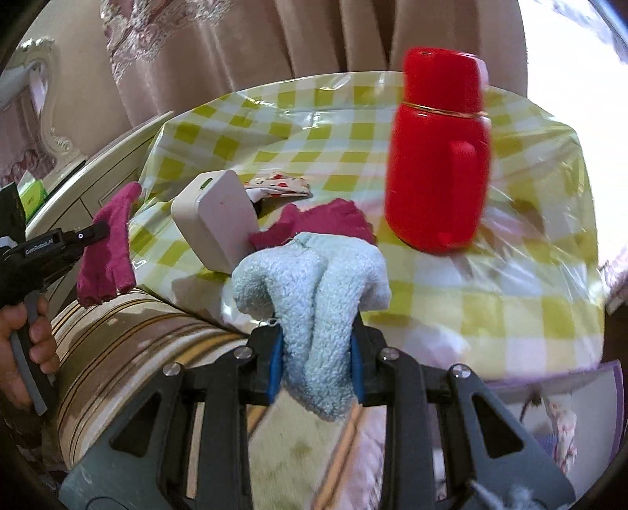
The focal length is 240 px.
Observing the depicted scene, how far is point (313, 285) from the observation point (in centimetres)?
10.6

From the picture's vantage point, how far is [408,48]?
0.414m

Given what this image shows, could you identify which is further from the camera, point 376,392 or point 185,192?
point 185,192

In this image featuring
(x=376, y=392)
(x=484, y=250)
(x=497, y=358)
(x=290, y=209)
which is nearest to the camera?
(x=376, y=392)

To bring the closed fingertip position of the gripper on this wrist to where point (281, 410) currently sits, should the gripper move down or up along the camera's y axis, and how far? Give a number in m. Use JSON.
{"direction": "down", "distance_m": 0.076}

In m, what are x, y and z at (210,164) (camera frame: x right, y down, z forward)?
(-0.264, -0.201, 0.538)

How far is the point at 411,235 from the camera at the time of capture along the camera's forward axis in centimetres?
27.4

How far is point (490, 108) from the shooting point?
1.281 ft

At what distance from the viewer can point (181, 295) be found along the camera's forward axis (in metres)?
0.292

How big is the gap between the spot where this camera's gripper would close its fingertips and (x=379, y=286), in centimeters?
3.6

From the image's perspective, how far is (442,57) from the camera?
0.491 ft

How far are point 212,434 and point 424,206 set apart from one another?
25.5 cm

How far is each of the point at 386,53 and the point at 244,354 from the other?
0.679 m

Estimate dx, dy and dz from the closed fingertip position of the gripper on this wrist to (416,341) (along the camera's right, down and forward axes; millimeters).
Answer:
(93, 55, 75)

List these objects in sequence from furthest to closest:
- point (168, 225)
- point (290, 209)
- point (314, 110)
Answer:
point (314, 110), point (168, 225), point (290, 209)

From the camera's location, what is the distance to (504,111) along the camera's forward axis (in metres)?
0.356

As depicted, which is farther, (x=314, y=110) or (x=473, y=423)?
(x=314, y=110)

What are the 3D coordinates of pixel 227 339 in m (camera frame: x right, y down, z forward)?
(-0.091, 0.097, 0.222)

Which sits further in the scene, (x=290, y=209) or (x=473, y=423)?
(x=290, y=209)

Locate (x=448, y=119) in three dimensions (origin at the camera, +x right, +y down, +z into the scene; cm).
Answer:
(12.0, -11.4, 17.7)

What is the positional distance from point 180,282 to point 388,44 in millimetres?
679

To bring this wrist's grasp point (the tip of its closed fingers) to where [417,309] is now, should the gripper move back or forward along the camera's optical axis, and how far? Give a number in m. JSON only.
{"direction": "forward", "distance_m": 0.098}

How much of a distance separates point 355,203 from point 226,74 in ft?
2.156

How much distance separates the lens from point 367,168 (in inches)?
17.39

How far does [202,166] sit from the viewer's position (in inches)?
20.69

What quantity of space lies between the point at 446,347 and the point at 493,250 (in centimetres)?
15.4

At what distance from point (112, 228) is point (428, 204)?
34.2 centimetres
